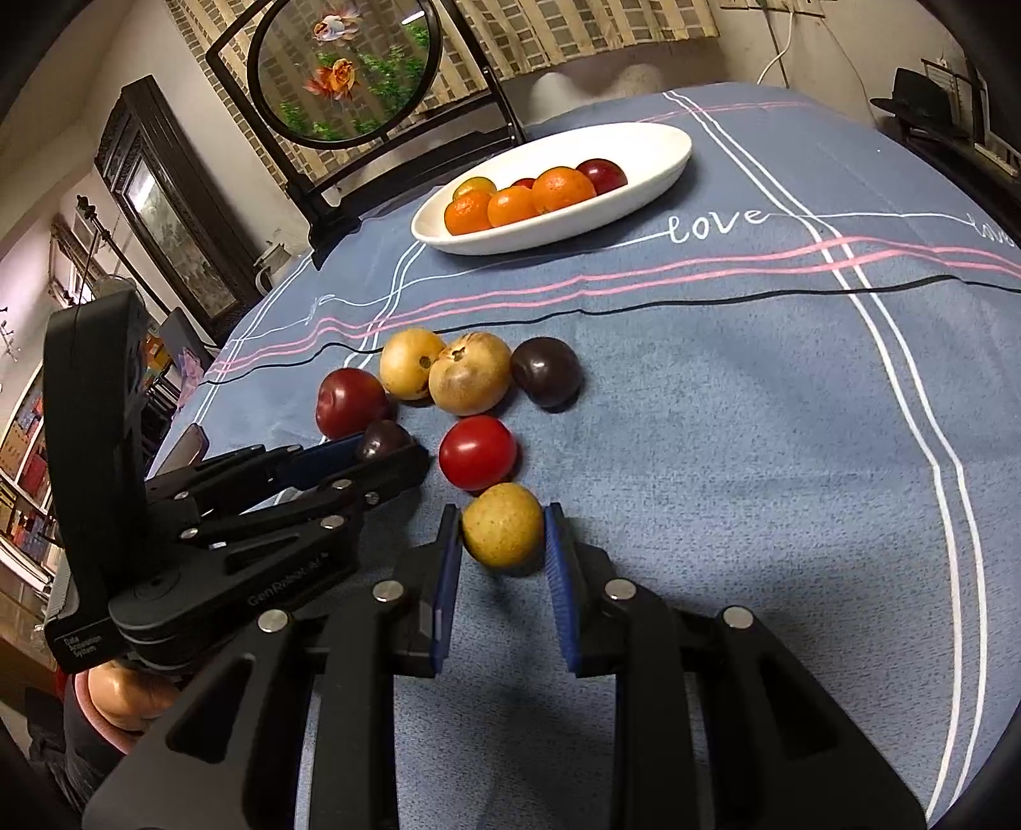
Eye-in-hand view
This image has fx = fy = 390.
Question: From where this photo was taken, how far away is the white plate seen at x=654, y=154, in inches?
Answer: 10.5 inches

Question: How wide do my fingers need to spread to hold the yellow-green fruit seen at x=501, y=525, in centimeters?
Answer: 2.5 centimeters

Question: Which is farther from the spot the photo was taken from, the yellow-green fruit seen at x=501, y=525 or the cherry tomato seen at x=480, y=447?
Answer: the cherry tomato

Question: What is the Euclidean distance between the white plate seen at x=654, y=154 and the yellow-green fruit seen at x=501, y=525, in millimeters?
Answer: 331 millimeters

